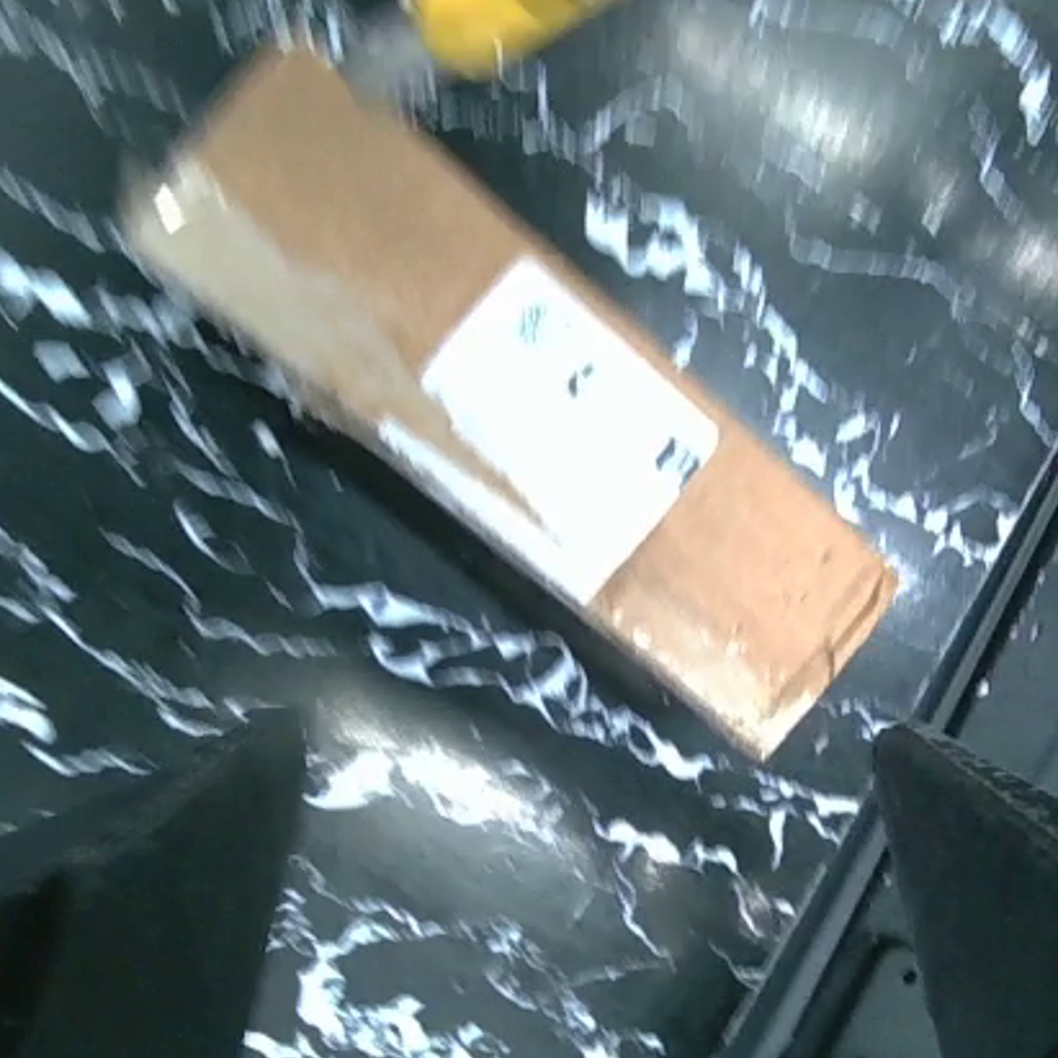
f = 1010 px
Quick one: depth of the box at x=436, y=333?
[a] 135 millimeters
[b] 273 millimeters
b
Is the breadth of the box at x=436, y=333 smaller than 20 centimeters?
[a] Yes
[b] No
a
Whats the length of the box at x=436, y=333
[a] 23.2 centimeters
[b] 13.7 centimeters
a
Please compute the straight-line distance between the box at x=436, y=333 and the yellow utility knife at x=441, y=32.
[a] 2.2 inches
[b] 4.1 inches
b
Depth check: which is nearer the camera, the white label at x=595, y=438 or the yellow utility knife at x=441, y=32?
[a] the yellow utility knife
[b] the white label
a
